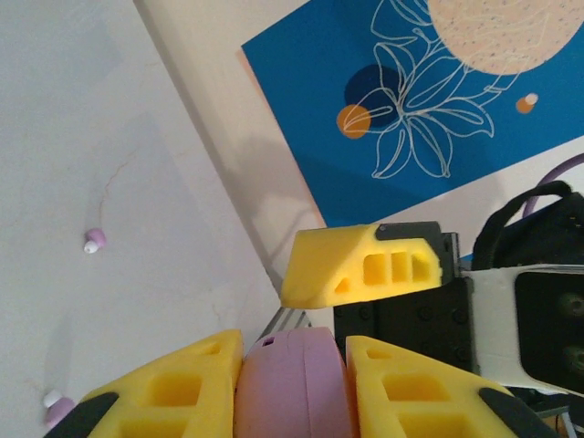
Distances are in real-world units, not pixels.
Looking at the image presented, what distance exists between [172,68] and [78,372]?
60.7 cm

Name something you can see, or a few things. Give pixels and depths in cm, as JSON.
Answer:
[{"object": "pink case", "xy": [292, 392], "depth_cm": 7.1}]

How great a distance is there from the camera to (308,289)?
4.49 inches

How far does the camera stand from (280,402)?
69 mm

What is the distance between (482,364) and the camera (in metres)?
0.16

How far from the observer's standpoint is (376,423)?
0.180 feet

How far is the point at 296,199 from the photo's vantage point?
2.387 ft

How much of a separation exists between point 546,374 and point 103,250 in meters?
0.39

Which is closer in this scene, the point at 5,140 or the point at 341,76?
the point at 5,140

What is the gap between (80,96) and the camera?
0.44m

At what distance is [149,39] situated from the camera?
64.7 cm

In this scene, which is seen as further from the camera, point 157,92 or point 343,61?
point 343,61

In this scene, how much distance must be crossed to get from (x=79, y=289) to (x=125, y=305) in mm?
52

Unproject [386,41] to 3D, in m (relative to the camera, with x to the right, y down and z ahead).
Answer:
(0.165, -0.311, 0.625)

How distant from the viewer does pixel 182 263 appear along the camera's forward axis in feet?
1.59

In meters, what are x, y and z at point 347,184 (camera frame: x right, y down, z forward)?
(0.106, -0.065, 0.695)

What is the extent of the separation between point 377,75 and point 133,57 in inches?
16.36

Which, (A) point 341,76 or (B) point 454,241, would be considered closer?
(B) point 454,241
